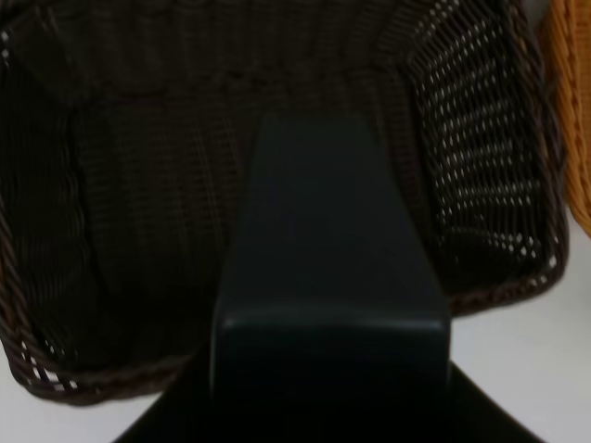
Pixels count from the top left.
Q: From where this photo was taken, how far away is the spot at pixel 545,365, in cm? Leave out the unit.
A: 44.3
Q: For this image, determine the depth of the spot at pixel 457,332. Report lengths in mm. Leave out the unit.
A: 424
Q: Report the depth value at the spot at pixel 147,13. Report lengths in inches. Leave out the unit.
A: 13.0
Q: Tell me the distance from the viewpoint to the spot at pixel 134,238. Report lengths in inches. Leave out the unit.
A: 14.5
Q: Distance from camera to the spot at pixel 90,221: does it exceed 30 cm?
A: Yes
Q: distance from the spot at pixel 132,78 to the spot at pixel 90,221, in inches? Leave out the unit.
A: 3.7
